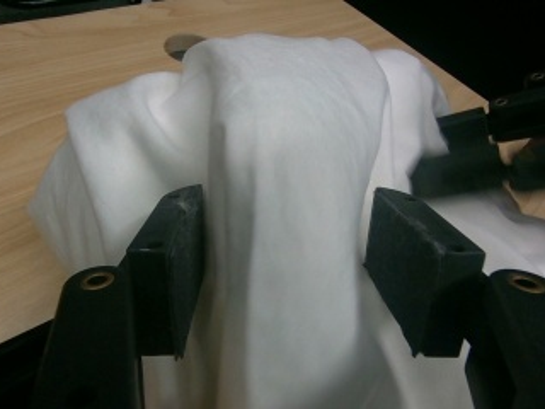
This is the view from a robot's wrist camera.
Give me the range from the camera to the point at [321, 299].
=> I'd say 9.5 centimetres.
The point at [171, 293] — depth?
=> The point at [171, 293] sits about 7.3 centimetres away.
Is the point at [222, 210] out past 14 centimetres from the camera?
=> No
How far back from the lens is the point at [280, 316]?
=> Close to 9.2 centimetres.
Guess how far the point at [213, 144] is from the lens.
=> I'd estimate 10.1 centimetres.
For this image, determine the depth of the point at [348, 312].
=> Maybe 9.6 centimetres.
